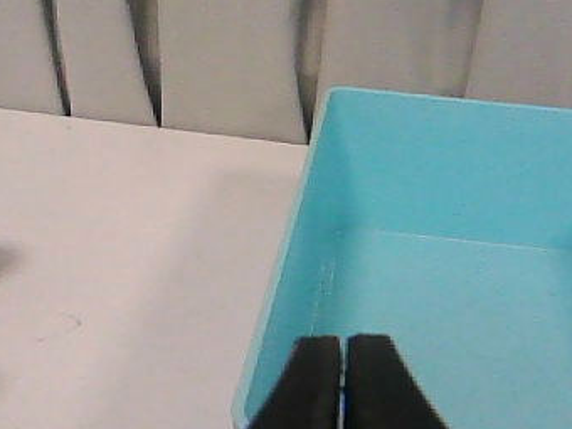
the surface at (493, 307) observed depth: 49.9 cm.
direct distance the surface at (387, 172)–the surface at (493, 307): 11.2 cm.
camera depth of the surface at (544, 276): 53.0 cm.
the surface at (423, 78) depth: 64.8 cm.
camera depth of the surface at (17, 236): 55.2 cm.
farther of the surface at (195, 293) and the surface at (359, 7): The surface at (359, 7).
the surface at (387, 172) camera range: 54.4 cm.
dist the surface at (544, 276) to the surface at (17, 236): 34.3 cm.
